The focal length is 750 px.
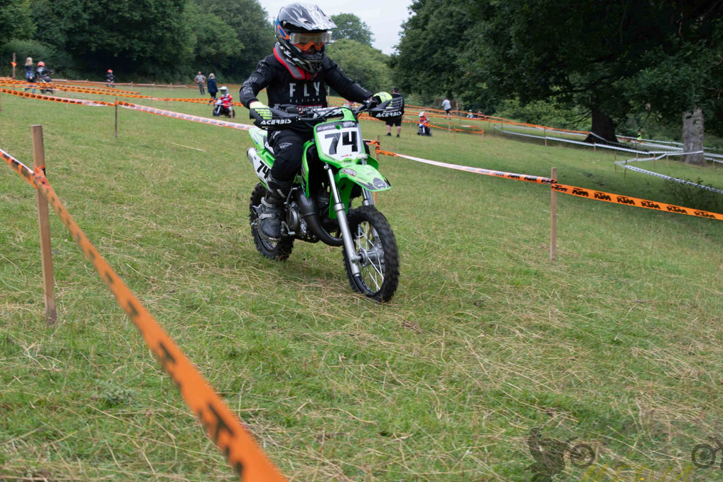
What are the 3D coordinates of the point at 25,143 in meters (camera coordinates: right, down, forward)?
(-5.79, -1.67, 12.61)

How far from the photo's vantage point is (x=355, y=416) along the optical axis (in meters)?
3.78

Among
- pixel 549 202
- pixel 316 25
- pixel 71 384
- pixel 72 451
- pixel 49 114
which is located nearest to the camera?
pixel 72 451

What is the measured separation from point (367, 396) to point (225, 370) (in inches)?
31.5

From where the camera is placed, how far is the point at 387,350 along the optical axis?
188 inches

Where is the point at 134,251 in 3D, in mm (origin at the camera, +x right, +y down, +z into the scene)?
(-2041, 92, 6660)

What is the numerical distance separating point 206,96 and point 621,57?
3528 cm

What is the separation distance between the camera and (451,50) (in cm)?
3807

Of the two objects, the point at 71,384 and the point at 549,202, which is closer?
the point at 71,384

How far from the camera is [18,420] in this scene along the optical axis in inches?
130

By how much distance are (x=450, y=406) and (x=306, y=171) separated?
9.07 ft

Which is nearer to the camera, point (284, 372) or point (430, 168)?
point (284, 372)

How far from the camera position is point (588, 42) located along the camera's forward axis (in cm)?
1660

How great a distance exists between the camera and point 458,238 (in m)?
9.49

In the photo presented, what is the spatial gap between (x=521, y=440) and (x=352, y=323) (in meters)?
1.78

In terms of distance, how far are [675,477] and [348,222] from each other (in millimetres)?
3147

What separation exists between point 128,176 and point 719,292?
783cm

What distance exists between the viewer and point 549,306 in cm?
655

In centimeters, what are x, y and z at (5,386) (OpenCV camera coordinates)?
(-172, 70, 358)

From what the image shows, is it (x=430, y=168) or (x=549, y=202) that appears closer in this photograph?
(x=549, y=202)

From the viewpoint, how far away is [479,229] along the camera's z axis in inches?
414

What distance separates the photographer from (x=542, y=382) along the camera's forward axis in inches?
181

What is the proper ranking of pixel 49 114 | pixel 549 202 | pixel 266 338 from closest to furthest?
pixel 266 338
pixel 549 202
pixel 49 114
